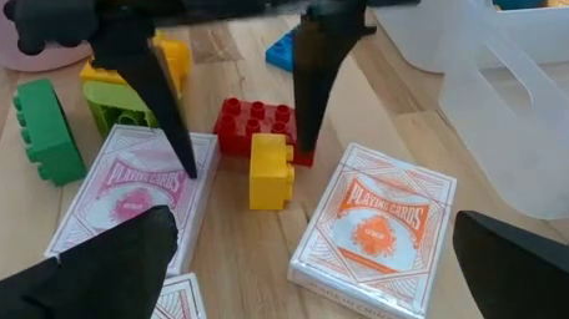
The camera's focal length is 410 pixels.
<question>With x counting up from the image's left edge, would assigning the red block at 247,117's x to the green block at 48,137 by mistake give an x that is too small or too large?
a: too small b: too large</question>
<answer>b</answer>
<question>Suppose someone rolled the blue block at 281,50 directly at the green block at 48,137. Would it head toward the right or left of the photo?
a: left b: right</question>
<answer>a</answer>
